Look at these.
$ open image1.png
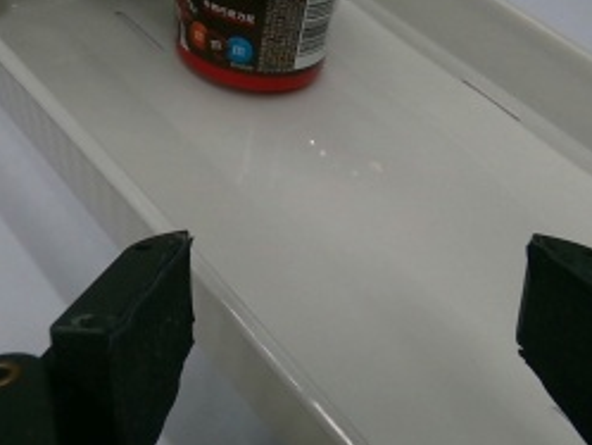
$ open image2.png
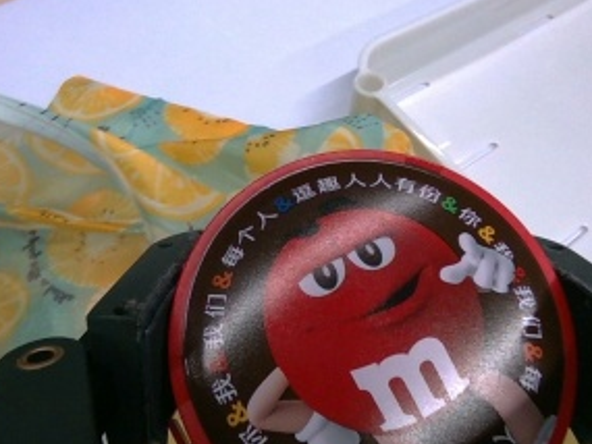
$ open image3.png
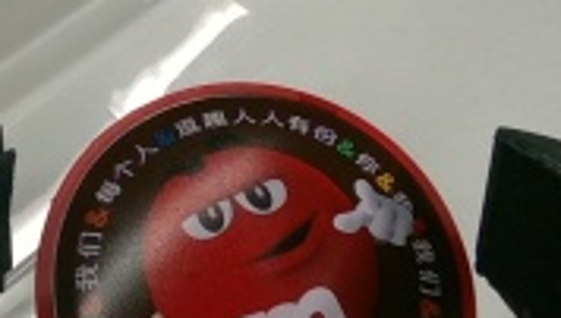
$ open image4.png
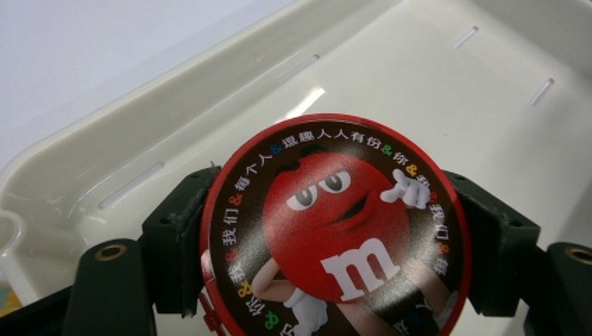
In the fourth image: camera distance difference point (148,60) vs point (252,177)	109 mm
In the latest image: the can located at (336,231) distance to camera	71 mm
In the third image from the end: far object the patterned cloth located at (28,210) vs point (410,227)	the patterned cloth located at (28,210)
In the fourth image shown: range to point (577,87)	210 mm
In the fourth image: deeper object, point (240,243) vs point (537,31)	point (537,31)
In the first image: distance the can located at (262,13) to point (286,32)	12 mm
